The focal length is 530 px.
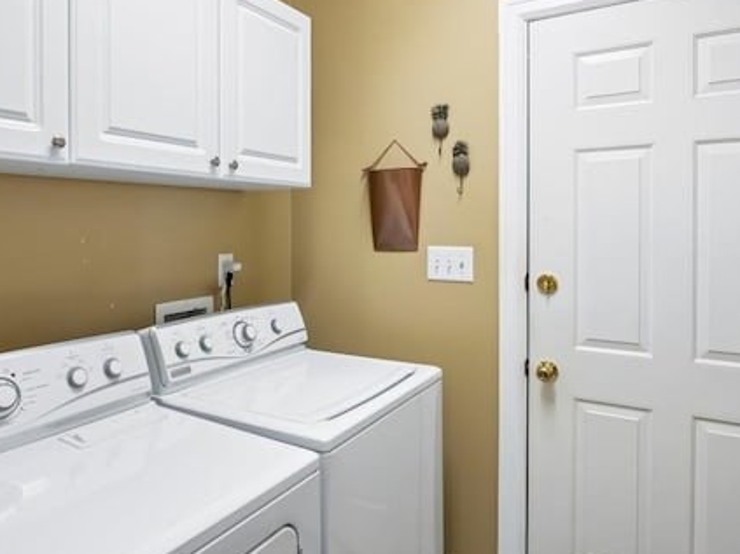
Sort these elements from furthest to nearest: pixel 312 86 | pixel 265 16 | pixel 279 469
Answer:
pixel 312 86 > pixel 265 16 > pixel 279 469

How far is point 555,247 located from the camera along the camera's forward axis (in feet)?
6.23

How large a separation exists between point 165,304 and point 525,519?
149cm

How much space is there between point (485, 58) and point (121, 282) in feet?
4.92

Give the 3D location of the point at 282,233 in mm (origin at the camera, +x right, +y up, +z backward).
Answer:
(-401, 201, -2339)

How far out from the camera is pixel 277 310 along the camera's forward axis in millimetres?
1933

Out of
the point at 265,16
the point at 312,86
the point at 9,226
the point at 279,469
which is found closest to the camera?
the point at 279,469

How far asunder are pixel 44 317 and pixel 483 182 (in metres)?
1.51

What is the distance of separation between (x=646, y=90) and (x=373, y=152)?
97 centimetres

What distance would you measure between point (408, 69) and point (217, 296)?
1.18 m

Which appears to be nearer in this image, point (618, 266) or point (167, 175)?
point (167, 175)

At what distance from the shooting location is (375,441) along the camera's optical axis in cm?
141

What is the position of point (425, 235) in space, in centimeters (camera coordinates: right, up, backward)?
(21, 17, -209)

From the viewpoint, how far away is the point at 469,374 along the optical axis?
2045 millimetres

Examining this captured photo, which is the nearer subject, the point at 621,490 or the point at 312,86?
the point at 621,490

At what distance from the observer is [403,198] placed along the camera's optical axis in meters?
2.11

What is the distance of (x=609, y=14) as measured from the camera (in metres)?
1.75

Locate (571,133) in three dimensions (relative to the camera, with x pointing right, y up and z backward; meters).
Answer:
(0.67, 0.49, -1.84)

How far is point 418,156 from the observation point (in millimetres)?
2079

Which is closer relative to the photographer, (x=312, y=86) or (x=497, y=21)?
(x=497, y=21)

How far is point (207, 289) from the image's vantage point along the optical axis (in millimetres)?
1983

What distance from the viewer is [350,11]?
85.5 inches

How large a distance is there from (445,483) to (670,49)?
1.68m
